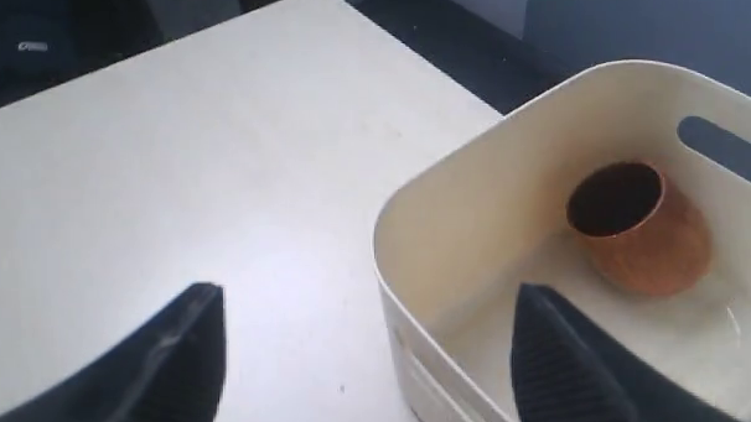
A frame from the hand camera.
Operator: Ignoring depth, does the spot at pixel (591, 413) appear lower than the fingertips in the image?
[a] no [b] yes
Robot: [b]
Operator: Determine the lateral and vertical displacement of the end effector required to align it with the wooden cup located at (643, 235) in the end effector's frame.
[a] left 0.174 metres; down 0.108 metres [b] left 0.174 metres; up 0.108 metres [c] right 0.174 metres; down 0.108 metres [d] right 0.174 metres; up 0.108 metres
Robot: [c]
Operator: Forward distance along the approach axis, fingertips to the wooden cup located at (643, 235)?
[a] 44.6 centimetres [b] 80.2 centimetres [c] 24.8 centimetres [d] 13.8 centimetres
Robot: [c]
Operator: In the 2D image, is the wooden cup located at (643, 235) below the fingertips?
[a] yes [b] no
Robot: [b]
